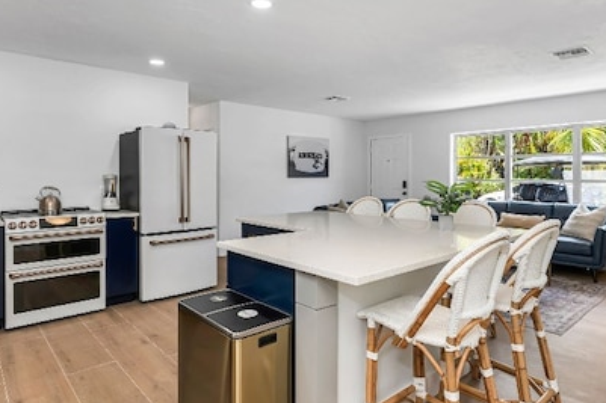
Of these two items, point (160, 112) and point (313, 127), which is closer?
point (160, 112)

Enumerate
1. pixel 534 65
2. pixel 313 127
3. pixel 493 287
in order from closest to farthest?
pixel 493 287, pixel 534 65, pixel 313 127

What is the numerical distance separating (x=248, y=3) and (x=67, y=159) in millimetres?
2751

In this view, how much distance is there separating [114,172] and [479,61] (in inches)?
161

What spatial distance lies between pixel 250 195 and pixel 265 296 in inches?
190

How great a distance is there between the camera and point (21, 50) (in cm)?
381

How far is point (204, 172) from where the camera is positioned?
4.56 m

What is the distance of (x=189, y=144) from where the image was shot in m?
4.40

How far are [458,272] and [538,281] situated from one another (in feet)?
2.82

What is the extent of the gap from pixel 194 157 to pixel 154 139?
472mm

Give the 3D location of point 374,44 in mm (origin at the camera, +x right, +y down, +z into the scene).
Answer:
(639, -1418, 3576)

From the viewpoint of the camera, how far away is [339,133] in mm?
8278

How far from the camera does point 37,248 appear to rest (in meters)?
3.55

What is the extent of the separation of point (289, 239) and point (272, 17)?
1682 mm

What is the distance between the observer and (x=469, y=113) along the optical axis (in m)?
7.04

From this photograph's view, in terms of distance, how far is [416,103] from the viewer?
21.3ft

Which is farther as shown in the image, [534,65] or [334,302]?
[534,65]

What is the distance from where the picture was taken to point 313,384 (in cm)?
180

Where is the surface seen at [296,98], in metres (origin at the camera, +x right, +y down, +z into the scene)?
(-0.09, -1.58, 6.15)

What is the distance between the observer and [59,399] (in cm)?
250

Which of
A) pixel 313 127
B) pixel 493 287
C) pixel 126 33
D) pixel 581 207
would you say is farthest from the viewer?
pixel 313 127

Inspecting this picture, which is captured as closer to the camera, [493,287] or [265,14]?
[493,287]

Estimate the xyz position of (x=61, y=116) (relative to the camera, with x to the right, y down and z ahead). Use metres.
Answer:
(-2.51, -0.89, 4.21)
